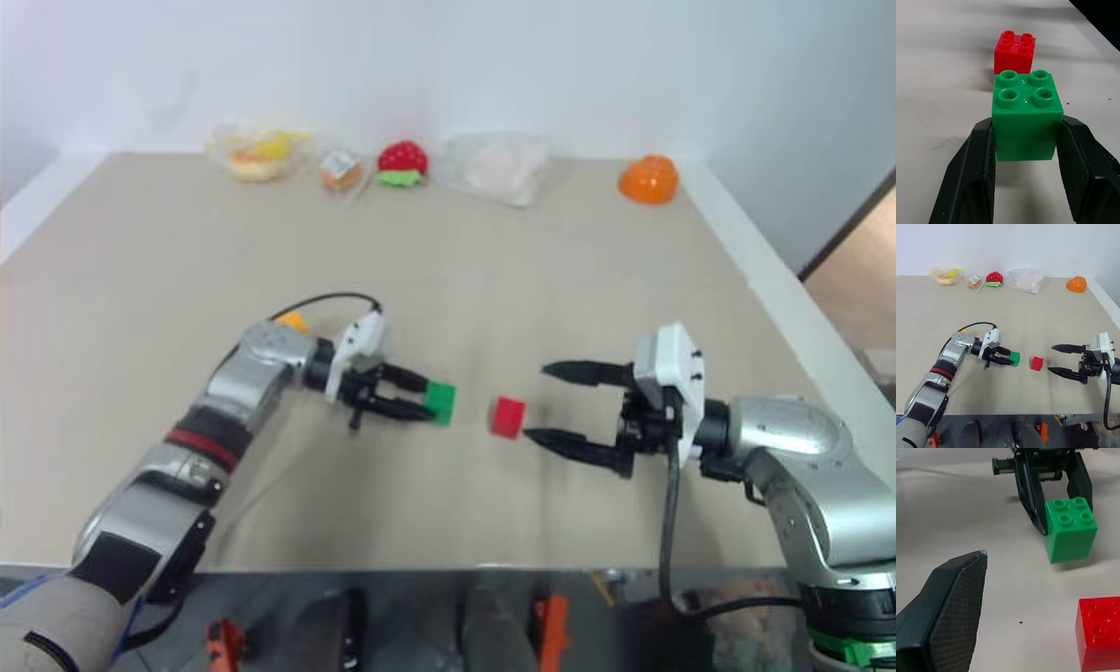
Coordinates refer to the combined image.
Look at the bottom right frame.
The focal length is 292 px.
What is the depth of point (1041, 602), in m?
0.204
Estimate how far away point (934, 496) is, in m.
0.291
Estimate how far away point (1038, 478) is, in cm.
23.6
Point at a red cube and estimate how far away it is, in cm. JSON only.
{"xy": [1108, 632], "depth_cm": 15.2}
